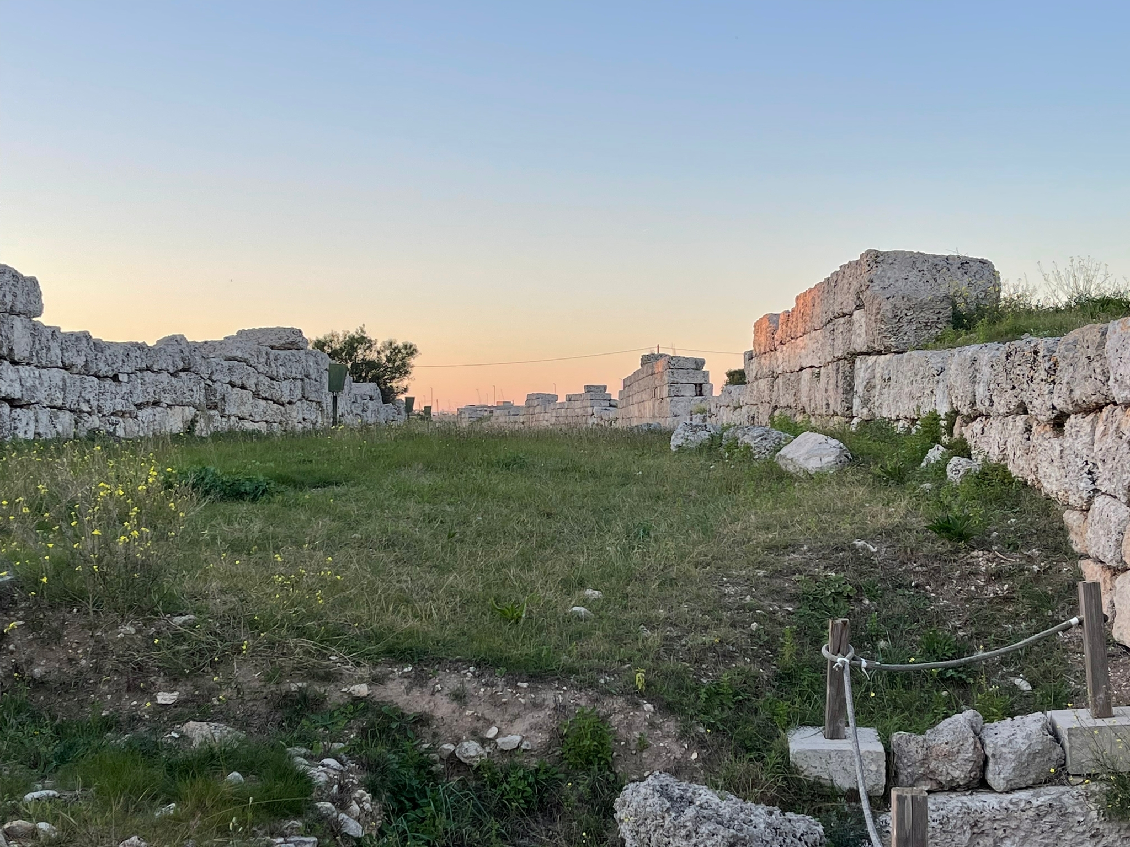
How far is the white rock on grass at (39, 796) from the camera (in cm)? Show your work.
Edges: (23, 799), (59, 793)
Actual size ≈ 14.8 cm
Apparent size = √((59 - 23)² + (799 - 793)²) = 36 px
Focal length ≈ 840 px
Depth = focal length × actual size / apparent size = 840 × 14.8 / 36 = 345.3 cm
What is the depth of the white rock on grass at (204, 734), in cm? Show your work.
Edges: (165, 736), (240, 740)
Actual size ≈ 36.9 cm
Apparent size = √((240 - 165)² + (740 - 736)²) = 75 px
Depth = focal length × actual size / apparent size = 840 × 36.9 / 75 = 413.3 cm
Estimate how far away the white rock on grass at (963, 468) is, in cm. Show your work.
Edges: (945, 468), (981, 468)
Actual size ≈ 31.9 cm
Apparent size = 981 - 945 = 36 px
Depth = focal length × actual size / apparent size = 840 × 31.9 / 36 = 744.3 cm
